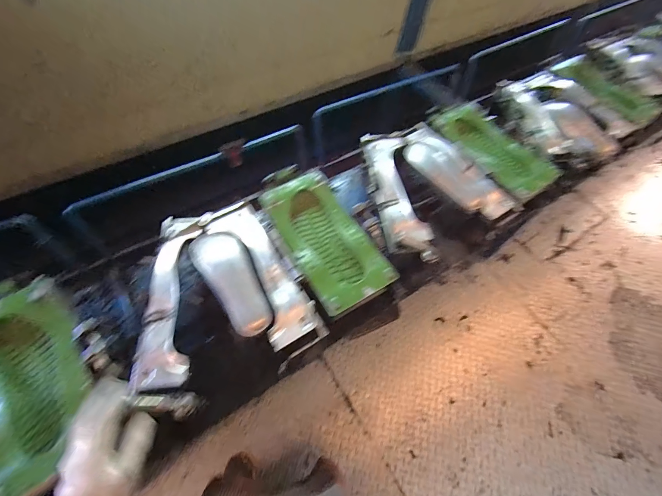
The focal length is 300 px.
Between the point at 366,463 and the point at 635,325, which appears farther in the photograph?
the point at 635,325

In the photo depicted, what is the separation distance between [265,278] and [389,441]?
39.04 inches

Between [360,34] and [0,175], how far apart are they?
139.4 centimetres

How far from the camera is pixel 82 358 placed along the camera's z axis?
0.549 m

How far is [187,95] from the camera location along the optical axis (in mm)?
1077

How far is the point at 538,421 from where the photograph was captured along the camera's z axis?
131.5 centimetres

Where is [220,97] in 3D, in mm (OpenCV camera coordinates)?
(-432, -586, 1190)

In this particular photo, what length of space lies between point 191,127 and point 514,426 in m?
1.798

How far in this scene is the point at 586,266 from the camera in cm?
176.8

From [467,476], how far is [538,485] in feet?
0.914

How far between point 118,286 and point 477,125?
1.128m

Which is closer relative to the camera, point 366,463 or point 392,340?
point 366,463

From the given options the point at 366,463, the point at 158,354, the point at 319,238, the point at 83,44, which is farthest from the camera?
the point at 366,463

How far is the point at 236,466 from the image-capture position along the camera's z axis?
1104mm

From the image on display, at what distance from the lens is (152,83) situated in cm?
101.0

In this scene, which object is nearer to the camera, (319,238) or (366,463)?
(319,238)

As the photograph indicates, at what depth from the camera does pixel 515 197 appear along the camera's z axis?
0.813 metres

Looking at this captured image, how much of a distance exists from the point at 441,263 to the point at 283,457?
0.952 m

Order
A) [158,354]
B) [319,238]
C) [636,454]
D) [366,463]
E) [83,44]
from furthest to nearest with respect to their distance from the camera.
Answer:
[636,454]
[366,463]
[83,44]
[319,238]
[158,354]

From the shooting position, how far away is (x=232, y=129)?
1.336 metres

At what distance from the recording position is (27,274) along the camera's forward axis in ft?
2.116

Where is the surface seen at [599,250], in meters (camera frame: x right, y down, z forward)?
(1.575, 0.014, 1.787)

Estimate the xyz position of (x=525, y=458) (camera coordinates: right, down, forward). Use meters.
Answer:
(0.795, 0.860, 1.245)
